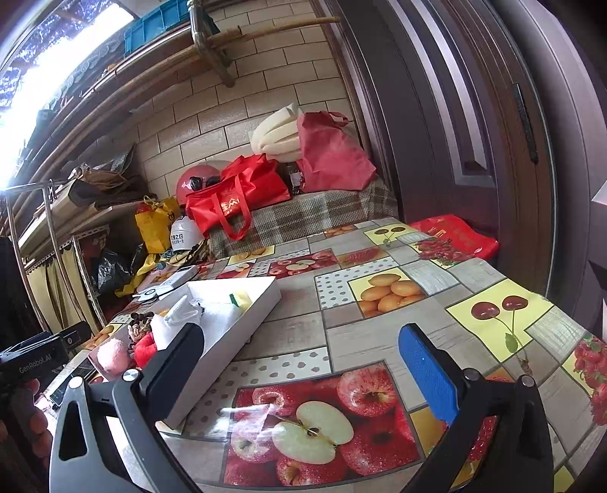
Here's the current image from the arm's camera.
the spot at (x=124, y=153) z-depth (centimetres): 96.6
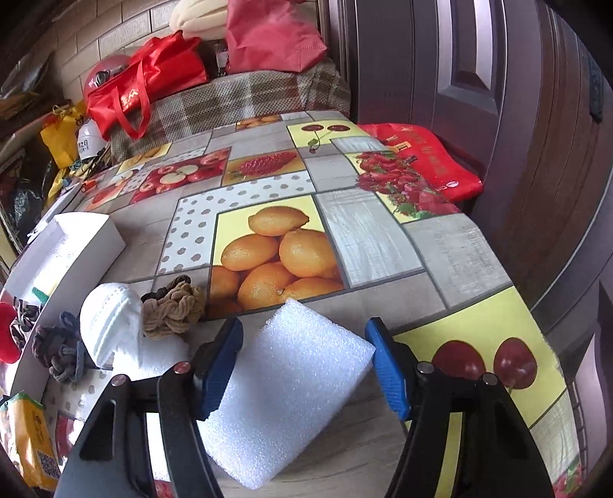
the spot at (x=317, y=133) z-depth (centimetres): 35.5
